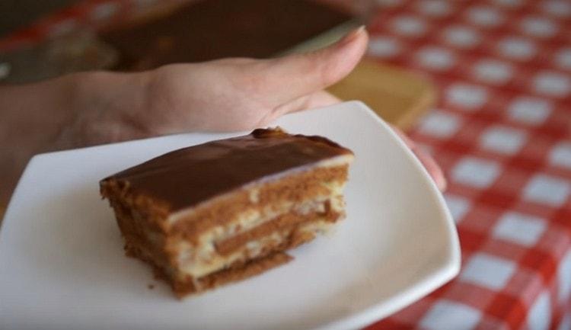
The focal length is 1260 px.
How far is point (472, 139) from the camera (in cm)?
67.8
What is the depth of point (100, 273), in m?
0.465
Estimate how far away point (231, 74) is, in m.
0.532
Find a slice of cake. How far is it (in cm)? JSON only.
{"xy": [228, 204], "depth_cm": 45.6}
